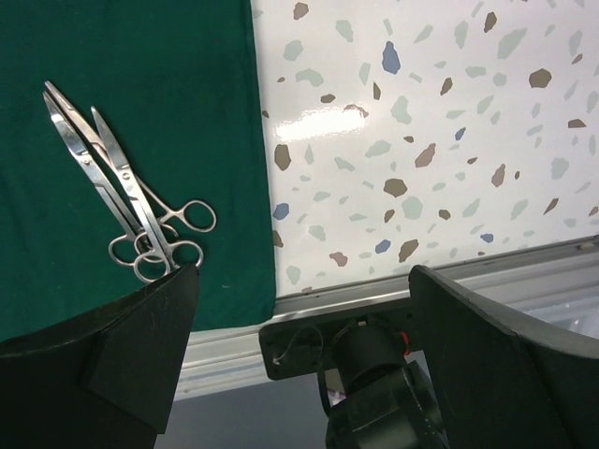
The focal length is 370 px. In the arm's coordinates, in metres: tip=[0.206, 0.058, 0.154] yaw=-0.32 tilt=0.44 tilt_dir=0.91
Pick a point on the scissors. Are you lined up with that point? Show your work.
Scissors: pixel (71, 112)
Where the gripper would land: (275, 168)
Gap right in the picture: about -0.130 m
Gap up in the picture: about 0.046 m
Picture right, in the arm's axes = (cos(yaw), sin(yaw)) = (cos(-0.32), sin(-0.32)) = (0.949, -0.315)
Picture up, in the arm's axes = (-sin(yaw), cos(yaw)) = (0.315, 0.949)
Move = gap right * picture right + gap up * picture up = -0.130 * (0.949, -0.315) + 0.046 * (0.315, 0.949) = (-0.109, 0.085) m
New position = tip + move = (0.206, 0.058) + (-0.109, 0.085) = (0.097, 0.143) m
Distance to move = sqrt((-0.109)^2 + 0.085^2) = 0.138 m
Lined up (within 0.02 m)? 0.138 >= 0.02, so no
